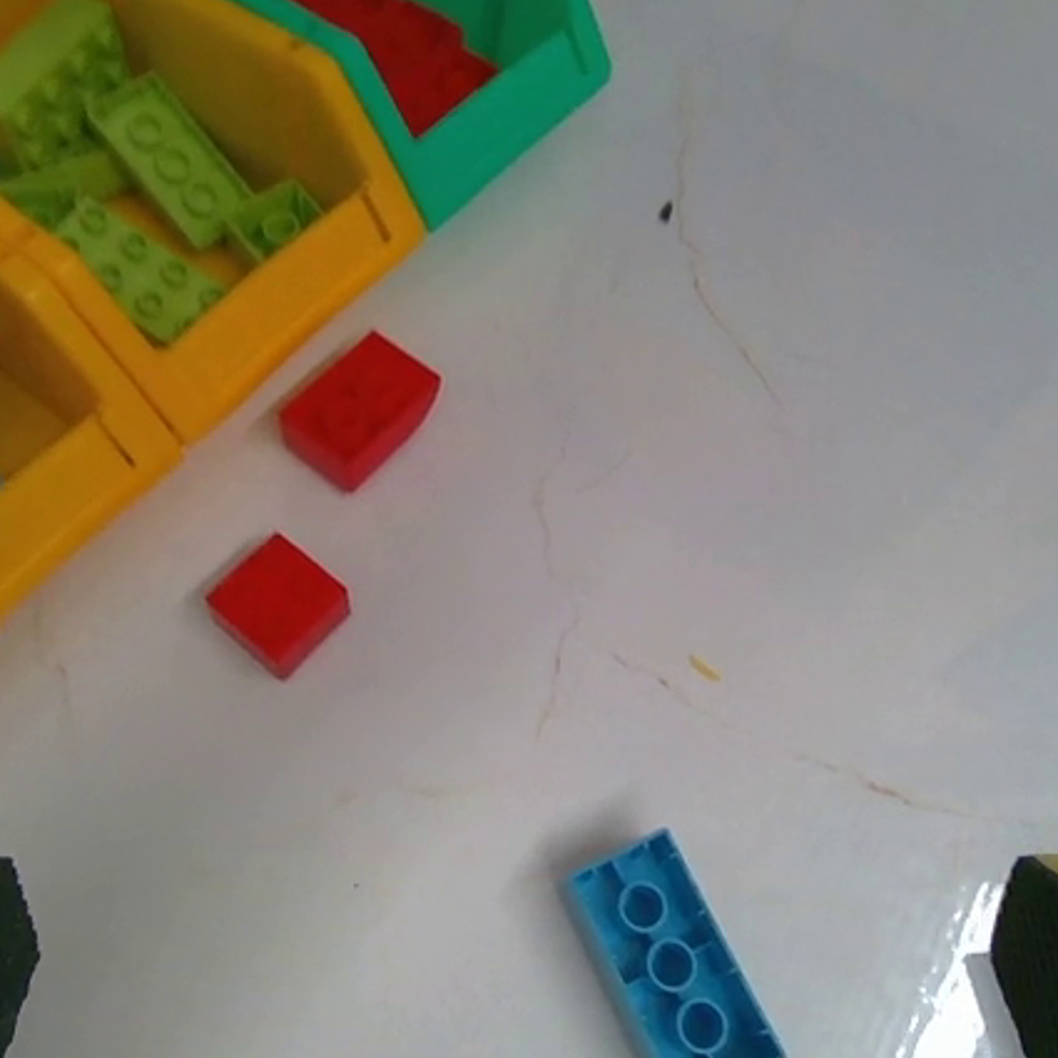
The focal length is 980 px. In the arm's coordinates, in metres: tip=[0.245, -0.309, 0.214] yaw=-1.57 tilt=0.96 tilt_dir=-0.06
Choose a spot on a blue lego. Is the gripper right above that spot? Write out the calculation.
Blue lego: at (675, 969)
Spot straight below the gripper: (454, 1027)
Gap right in the picture ≈ 0.059 m
Gap up in the picture ≈ 0.013 m
Picture right, in the arm's axes = (cos(yaw), sin(yaw)) = (cos(-1.57), sin(-1.57)) = (0.001, -1.000)
Picture up, in the arm's axes = (-sin(yaw), cos(yaw)) = (1.000, 0.001)
Move = gap right * picture right + gap up * picture up = 0.059 * (0.001, -1.000) + 0.013 * (1.000, 0.001) = (0.013, -0.059) m
Goal = tip + move = (0.245, -0.309) + (0.013, -0.059) = (0.258, -0.368) m
Distance to move = sqrt(0.013^2 + (-0.059)^2) = 0.060 m
Lined up (within 0.02 m)? 0.060 >= 0.02, so no
